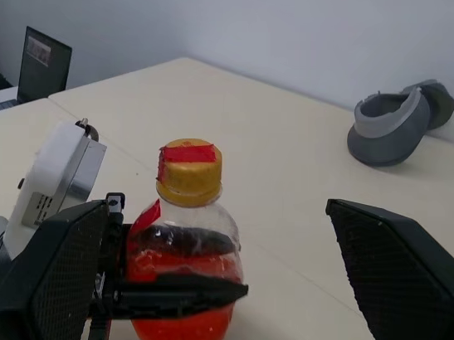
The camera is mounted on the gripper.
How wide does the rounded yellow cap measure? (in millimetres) To grasp the rounded yellow cap, the gripper must open about 29 millimeters.
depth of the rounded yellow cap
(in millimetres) Looking through the camera, the rounded yellow cap is about 146 millimeters away.
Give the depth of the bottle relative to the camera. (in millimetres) The image puts the bottle at a depth of 167 millimeters.
